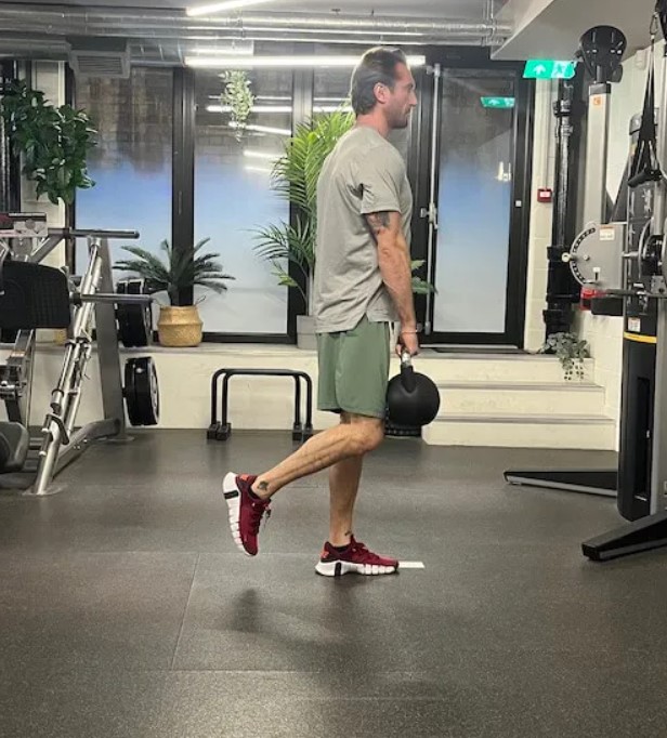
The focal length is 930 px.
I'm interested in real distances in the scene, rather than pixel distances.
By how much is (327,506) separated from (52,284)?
1688mm

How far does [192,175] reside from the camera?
24.1ft

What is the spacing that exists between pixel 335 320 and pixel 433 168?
462 cm

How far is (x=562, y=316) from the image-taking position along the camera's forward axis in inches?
276

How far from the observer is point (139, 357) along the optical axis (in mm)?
5785

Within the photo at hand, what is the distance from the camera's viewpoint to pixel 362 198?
299cm

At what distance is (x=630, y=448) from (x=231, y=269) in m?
4.09

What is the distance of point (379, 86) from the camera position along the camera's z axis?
3100 millimetres

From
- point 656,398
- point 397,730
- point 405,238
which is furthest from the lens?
point 656,398

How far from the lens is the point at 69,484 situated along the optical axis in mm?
4664

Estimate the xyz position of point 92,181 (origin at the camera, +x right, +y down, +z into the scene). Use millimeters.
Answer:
(-1841, -1435, 7129)

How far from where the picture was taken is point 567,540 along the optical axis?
380 centimetres

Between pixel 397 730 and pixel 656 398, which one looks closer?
pixel 397 730

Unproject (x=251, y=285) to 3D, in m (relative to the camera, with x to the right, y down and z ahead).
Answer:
(-0.66, -0.67, 7.49)

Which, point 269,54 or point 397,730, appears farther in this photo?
point 269,54

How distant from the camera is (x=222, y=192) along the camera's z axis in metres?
7.44

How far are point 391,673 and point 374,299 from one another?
47.5 inches

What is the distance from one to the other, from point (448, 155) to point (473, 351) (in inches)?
62.7

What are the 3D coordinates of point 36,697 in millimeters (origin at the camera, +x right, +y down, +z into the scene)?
(-702, 777, 2205)

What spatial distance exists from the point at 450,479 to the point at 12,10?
4.20 m

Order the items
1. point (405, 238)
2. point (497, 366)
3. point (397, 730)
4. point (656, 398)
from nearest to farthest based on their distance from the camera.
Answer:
1. point (397, 730)
2. point (405, 238)
3. point (656, 398)
4. point (497, 366)

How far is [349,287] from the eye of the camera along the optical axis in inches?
120

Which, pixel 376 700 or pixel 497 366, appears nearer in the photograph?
pixel 376 700
